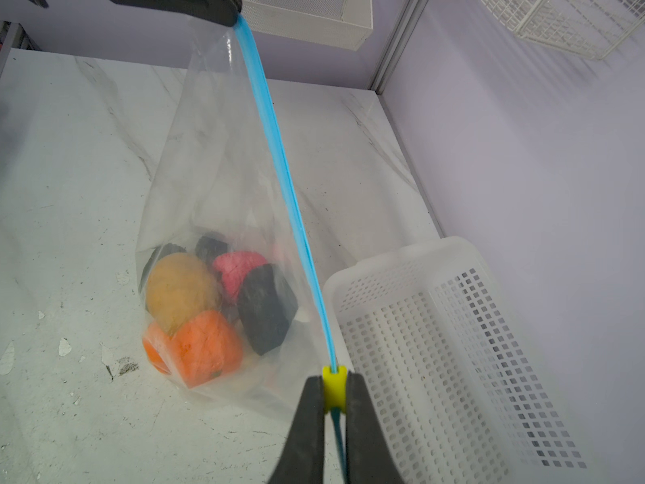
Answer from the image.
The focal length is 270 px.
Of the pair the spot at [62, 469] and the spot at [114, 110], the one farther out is the spot at [114, 110].
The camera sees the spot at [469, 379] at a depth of 42.3 centimeters.
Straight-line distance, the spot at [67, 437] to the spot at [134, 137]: 38.5 centimeters.
